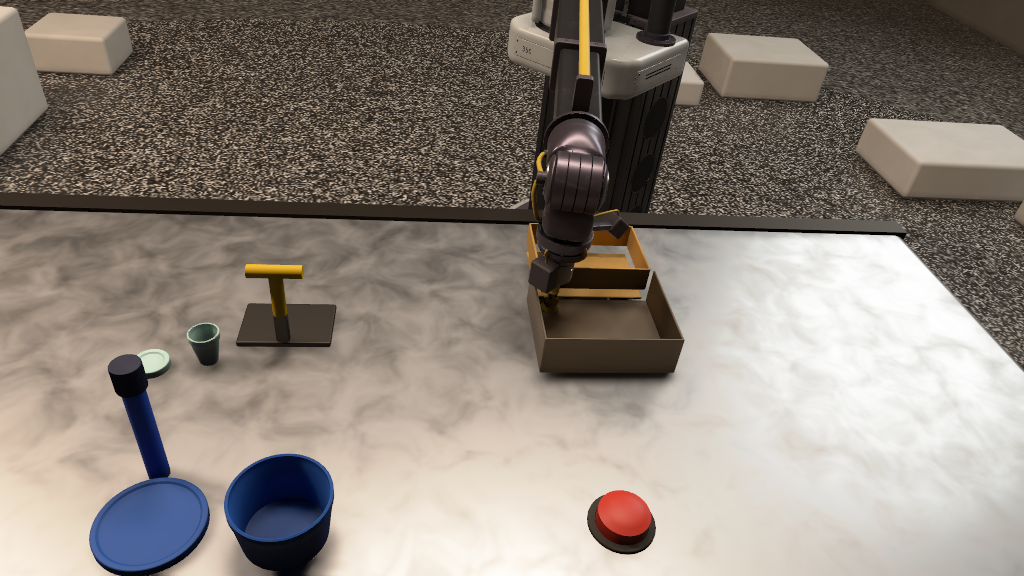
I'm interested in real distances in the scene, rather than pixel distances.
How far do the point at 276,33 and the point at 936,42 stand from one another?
4.49 metres

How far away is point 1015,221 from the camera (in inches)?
118.75

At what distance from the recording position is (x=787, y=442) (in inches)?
31.87

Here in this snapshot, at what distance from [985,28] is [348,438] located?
6305 mm

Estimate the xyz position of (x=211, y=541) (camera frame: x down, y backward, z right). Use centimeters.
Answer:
(23.0, -64.6, -27.3)

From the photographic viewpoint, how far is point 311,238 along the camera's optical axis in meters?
1.04

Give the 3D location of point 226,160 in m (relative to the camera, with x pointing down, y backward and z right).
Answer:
(-0.499, -2.784, -1.117)

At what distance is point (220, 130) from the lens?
2.98m

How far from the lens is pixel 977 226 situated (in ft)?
9.67

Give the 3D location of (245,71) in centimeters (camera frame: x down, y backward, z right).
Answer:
(-106.1, -348.8, -130.6)

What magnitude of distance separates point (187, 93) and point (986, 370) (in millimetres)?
3258

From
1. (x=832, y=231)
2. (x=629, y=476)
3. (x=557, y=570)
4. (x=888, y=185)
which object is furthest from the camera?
(x=888, y=185)

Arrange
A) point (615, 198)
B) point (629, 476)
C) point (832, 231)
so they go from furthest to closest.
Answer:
point (615, 198) → point (832, 231) → point (629, 476)

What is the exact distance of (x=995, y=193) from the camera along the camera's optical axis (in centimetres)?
310.2

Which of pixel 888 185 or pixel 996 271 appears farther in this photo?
pixel 888 185

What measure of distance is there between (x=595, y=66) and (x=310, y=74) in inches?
111.84

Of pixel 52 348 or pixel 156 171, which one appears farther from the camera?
pixel 156 171

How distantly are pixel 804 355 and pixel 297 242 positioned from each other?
71.6 cm

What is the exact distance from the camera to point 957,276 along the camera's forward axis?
2.63 metres

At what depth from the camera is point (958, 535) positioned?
73.0 cm

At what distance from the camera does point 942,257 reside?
2.72 meters

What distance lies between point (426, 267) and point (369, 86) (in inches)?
107.14

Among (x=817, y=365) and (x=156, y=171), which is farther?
(x=156, y=171)
